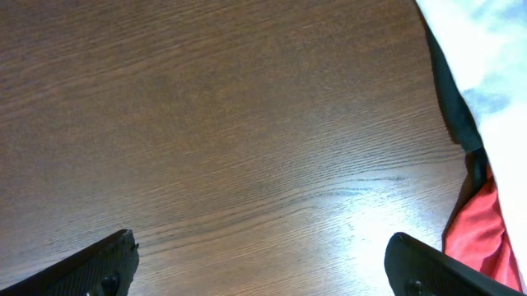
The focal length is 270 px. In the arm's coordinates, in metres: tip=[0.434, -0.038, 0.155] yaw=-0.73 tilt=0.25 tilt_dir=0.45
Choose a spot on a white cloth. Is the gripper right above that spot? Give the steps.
White cloth: pixel (478, 28)
Spot straight below the gripper: (245, 149)
Error right in the image ≈ 0.196 m
Error up in the image ≈ 0.108 m
Image right, in the arm's axes = (cos(yaw), sin(yaw)) = (cos(-0.73), sin(-0.73)) = (0.745, -0.667)
Image up, in the arm's axes = (-sin(yaw), cos(yaw)) = (0.667, 0.745)
Move = error right × image right + error up × image up = 0.196 × (0.745, -0.667) + 0.108 × (0.667, 0.745) = (0.218, -0.050) m
New position = tip + move = (0.434, -0.038) + (0.218, -0.050) = (0.652, -0.088) m
Distance to move = √(0.218² + (-0.050)²) = 0.224 m
Lined up (within 0.02 m)? 0.224 ≥ 0.02, so no
